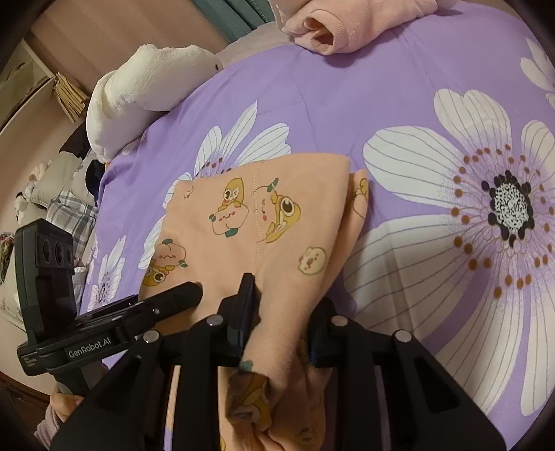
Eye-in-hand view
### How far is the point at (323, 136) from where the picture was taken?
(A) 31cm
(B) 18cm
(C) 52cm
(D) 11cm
(B)

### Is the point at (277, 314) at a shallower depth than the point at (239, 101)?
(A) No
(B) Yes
(B)

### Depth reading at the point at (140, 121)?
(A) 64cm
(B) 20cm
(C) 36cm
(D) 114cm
(C)

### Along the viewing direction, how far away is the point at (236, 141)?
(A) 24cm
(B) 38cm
(A)

